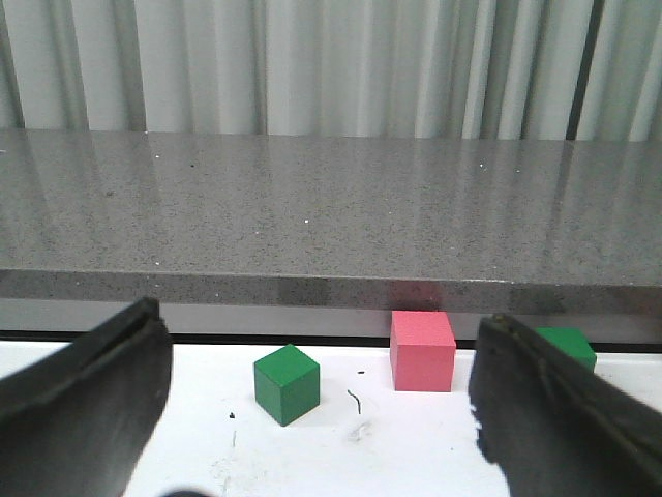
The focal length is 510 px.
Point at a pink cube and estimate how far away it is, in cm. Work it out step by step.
Position in the image: (421, 335)
Endpoints: (423, 312), (423, 390)
Apparent size = 390 - 312 = 78 px
Actual size ≈ 8.2 cm
Depth = focal length × actual size / apparent size = 510 × 8.2 / 78 = 53.6 cm
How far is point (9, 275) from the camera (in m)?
0.579
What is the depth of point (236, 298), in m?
0.586
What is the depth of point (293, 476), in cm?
44.2
